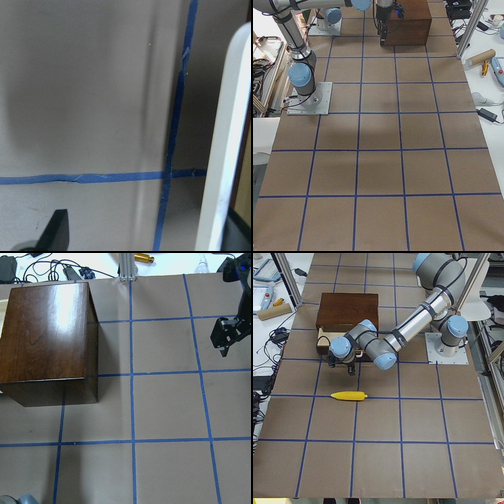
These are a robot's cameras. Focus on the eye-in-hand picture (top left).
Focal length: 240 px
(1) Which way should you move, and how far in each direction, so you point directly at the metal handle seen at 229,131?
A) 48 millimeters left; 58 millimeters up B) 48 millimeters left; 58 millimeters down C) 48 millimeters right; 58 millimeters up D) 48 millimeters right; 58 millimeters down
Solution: C) 48 millimeters right; 58 millimeters up
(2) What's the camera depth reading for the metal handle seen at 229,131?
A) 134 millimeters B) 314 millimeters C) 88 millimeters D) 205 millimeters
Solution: A) 134 millimeters
